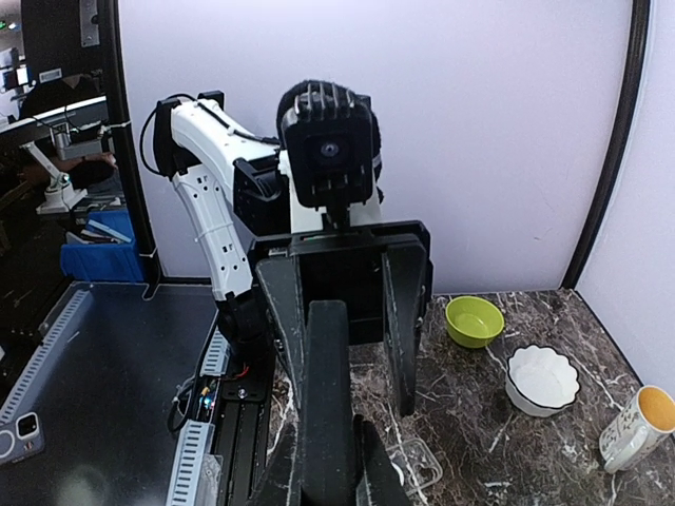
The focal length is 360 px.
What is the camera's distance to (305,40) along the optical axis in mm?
520

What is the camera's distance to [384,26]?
51.0 centimetres

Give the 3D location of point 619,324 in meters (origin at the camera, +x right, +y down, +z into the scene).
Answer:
(0.643, 0.155, 0.607)

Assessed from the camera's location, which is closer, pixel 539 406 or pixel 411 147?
pixel 539 406

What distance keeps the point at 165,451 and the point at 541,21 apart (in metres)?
0.95

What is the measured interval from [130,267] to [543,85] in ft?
3.07

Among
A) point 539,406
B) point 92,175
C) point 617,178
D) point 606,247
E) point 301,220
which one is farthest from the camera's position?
point 92,175

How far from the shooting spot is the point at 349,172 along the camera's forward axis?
150 mm

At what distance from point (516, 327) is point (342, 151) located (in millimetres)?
661

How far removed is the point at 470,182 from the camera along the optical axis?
2.201ft

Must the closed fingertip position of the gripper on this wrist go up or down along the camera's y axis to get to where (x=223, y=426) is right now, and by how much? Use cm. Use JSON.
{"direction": "down", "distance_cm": 19.9}

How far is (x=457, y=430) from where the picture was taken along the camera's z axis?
472 mm

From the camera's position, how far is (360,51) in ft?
1.75

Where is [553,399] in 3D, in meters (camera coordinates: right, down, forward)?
(0.376, 0.242, 0.489)

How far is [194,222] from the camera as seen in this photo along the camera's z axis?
48.8 centimetres

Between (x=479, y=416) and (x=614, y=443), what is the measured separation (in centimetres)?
22.9

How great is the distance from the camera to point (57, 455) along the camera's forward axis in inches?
14.99

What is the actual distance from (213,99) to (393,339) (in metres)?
0.42

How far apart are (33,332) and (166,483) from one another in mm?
458

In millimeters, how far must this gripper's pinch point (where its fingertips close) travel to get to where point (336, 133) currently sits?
109

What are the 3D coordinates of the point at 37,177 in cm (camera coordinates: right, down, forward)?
(-100.7, -26.5, 95.6)

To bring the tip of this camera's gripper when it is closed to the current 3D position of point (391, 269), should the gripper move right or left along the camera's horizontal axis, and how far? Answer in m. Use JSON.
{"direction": "right", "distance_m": 0.030}

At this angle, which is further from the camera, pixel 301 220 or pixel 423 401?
pixel 423 401

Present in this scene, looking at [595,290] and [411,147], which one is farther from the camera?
[595,290]

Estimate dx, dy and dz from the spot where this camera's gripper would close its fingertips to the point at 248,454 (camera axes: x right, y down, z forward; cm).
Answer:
(-10.9, 22.4, 34.3)

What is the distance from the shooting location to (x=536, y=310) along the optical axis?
2.282 ft

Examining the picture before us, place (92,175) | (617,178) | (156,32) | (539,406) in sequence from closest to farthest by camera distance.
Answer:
(539,406) → (156,32) → (617,178) → (92,175)
